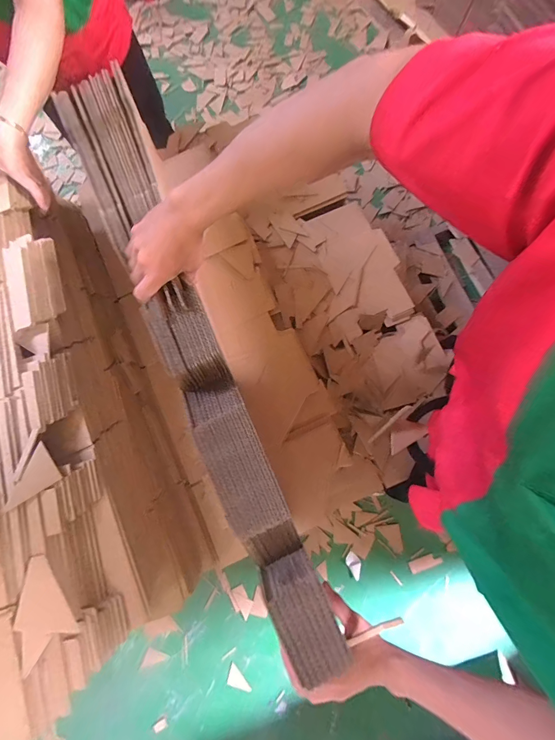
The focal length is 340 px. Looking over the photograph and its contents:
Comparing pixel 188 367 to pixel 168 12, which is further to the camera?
pixel 168 12

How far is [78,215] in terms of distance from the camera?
0.896m

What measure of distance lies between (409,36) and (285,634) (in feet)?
8.379

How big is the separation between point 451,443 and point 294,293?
610mm

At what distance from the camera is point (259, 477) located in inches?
16.40

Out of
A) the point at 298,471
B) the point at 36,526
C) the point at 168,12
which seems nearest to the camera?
the point at 36,526

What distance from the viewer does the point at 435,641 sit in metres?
1.346

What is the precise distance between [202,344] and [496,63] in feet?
1.234

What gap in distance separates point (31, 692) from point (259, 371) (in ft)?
2.116

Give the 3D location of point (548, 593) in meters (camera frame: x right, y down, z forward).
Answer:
(0.202, 0.167, 0.251)

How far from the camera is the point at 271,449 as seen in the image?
2.571 feet

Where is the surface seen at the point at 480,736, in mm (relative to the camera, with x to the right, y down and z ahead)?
(219, 395, 362)

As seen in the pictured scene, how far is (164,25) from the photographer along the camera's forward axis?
1.860 m

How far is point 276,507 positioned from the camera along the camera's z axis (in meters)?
0.409

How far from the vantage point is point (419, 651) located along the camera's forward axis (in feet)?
4.340

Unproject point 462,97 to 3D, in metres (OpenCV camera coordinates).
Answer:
(0.107, -0.157, 0.194)

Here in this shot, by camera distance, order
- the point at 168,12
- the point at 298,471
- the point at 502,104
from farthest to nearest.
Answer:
1. the point at 168,12
2. the point at 298,471
3. the point at 502,104

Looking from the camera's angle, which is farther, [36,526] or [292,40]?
[292,40]

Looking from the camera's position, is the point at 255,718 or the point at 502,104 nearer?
the point at 502,104

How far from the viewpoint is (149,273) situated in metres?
0.431

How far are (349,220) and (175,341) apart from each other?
2.350ft

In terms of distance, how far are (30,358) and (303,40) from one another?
7.600 feet

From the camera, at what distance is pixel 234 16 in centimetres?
192.7
